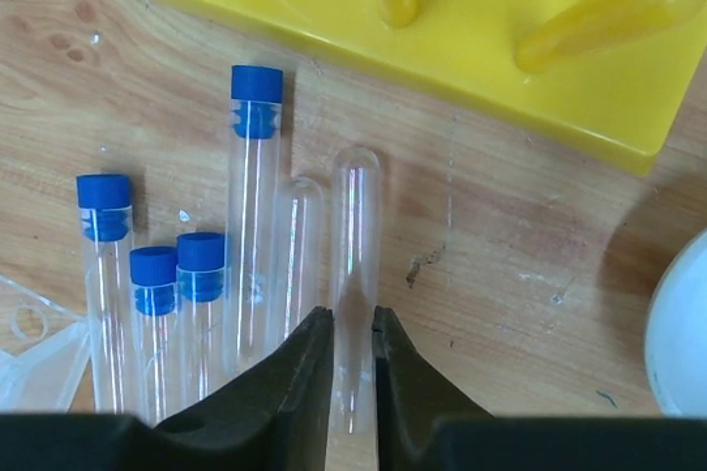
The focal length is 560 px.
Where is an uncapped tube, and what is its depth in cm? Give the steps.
Location: (354, 214)
Edge pixels: (351, 432), (358, 146)
Size in pixels = √((358 - 351)² + (432 - 146)²) = 286 px
Real size ≈ 8.2 cm
Depth = focal length · real size / size in pixels = 560 · 8.2 / 286 = 16.1 cm
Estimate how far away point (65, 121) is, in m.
0.152
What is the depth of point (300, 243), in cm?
15.3
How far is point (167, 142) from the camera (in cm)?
15.1
